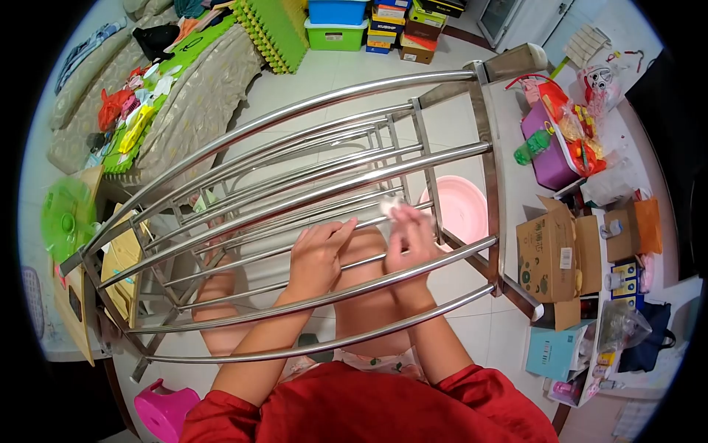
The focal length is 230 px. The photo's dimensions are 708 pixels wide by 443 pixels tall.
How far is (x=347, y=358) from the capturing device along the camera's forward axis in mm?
376

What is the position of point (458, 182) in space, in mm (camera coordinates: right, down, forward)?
(402, -168, 906)

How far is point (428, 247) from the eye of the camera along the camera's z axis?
0.299 metres

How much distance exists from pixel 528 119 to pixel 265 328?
1.785 m

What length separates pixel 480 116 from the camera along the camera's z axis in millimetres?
156

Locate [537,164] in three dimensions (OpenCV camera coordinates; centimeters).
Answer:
(106.4, -35.3, 107.3)

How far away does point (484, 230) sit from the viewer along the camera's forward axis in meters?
0.879

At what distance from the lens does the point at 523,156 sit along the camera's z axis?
3.645ft

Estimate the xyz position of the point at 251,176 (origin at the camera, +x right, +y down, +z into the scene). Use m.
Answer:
(-0.541, -0.217, 0.974)

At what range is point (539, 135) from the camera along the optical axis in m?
0.893

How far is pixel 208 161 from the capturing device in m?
0.771

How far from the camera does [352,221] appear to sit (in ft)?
1.101

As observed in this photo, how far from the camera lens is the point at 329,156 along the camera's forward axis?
3.151ft
